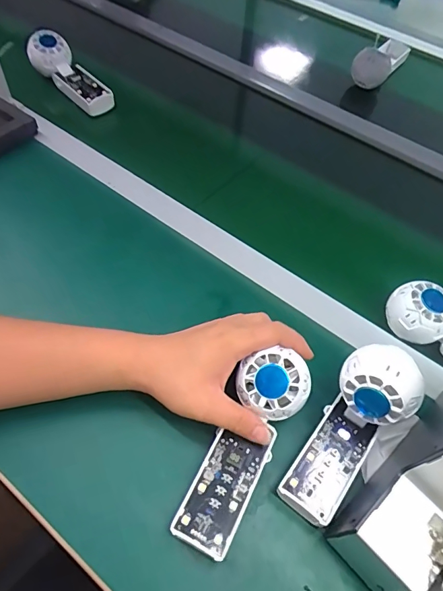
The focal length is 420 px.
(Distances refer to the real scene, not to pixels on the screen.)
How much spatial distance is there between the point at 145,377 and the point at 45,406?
0.10m

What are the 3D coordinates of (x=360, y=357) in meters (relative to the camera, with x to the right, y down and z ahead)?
(0.113, 0.050, 0.336)

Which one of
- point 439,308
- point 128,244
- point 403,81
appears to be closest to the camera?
point 439,308

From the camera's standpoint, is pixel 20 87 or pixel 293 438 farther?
pixel 20 87

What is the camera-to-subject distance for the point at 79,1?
2.920 feet

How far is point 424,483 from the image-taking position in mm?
281

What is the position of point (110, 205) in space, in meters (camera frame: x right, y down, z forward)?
(-0.140, -0.113, 0.522)

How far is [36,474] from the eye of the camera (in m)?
0.35

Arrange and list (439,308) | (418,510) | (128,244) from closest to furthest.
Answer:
(418,510) < (439,308) < (128,244)

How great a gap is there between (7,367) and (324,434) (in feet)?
0.89

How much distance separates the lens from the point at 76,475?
351 millimetres

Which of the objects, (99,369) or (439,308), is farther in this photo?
(439,308)

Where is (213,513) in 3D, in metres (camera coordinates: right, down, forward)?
(-0.006, 0.167, 0.317)

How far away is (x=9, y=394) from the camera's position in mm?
351

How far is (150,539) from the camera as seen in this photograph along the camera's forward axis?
32.9 centimetres

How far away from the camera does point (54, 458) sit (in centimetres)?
35.4

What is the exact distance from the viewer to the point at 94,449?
36.1 centimetres

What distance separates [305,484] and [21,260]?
17.01 inches

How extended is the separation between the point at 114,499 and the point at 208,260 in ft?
0.85

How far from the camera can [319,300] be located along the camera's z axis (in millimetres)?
471

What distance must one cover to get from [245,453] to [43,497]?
6.65 inches

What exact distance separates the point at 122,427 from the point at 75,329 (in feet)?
0.32
